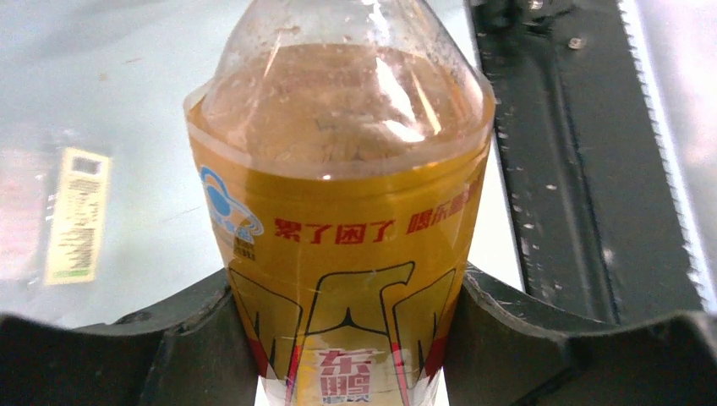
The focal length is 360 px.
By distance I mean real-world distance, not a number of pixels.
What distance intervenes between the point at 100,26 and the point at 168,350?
1.805ft

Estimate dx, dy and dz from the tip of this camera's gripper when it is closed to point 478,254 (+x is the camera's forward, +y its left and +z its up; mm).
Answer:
(171, -106, -27)

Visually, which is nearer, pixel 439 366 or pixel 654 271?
pixel 439 366

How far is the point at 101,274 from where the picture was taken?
40.9 centimetres

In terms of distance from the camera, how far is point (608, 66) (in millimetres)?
309

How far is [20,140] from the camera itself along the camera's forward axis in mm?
464

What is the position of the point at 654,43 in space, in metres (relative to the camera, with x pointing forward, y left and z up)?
(0.305, -0.249, 0.136)

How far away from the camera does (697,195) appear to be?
0.931 ft

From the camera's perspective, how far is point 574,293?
29.6 cm

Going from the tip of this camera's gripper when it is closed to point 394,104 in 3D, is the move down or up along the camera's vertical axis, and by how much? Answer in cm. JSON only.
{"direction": "up", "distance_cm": 3.7}

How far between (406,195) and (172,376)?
0.052 metres

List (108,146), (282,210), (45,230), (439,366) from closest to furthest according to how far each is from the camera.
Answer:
1. (282,210)
2. (439,366)
3. (45,230)
4. (108,146)

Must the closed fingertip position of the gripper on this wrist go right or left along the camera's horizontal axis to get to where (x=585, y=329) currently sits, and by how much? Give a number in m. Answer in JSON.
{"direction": "right", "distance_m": 0.040}

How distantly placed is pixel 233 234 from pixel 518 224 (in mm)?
293

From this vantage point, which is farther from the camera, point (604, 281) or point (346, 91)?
point (604, 281)

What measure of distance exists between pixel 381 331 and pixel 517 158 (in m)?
0.282

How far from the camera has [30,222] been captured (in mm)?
373

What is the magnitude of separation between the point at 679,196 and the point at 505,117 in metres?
0.148

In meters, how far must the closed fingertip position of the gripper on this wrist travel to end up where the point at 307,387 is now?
0.063

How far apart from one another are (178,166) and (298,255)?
1.281ft

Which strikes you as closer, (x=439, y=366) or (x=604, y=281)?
(x=439, y=366)

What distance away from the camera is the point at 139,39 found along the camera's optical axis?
0.437 metres

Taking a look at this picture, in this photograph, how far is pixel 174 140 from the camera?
0.407 m

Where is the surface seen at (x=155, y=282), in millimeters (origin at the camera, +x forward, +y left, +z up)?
(391, 222, -86)

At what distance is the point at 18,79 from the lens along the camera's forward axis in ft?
1.562

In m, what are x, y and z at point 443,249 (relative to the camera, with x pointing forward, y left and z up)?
(0.074, -0.017, -0.009)

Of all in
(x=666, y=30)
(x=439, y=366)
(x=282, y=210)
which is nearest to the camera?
(x=282, y=210)
